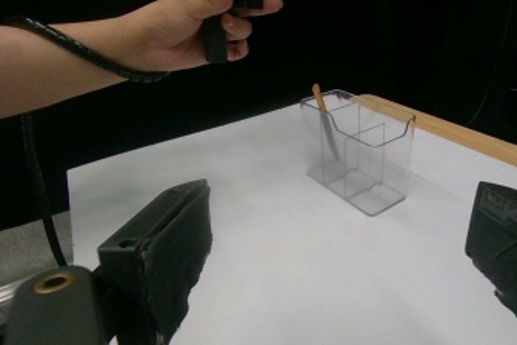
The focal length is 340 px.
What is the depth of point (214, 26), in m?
0.348
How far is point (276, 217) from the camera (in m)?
0.378
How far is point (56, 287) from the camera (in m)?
0.060
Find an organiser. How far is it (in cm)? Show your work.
Pixel: (362, 128)
Edges: (347, 201), (359, 97)
Apparent span = √((359 − 347)² + (201 − 97)²) = 105 px
Actual span ≈ 12.4 cm
Distance = focal length × actual span / apparent span = 340 × 12.4 / 105 = 40.2 cm
